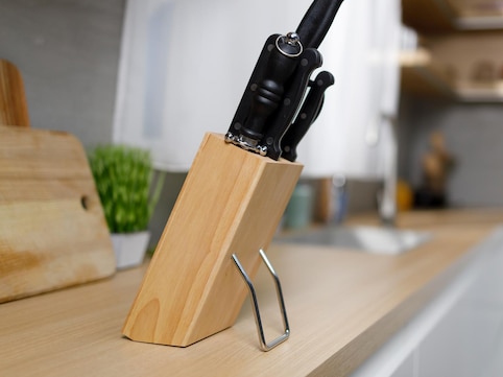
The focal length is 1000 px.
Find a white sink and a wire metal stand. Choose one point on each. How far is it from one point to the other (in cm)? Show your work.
White sink: at (360, 238), depth ≈ 210.0 cm
Wire metal stand: at (256, 303), depth ≈ 104.5 cm
Offset across the image ≈ 14.6 cm
Depth offset = 210.0 - 104.5 = 105.5 cm
Straight-line distance = √(offset across the image² + depth offset²) = √(14.6² + 105.5²) = 106.5 cm
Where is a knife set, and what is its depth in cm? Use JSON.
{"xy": [235, 193], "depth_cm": 103.4}
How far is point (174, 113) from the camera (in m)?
1.375
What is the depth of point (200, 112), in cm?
138.0
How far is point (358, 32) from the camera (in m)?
1.923
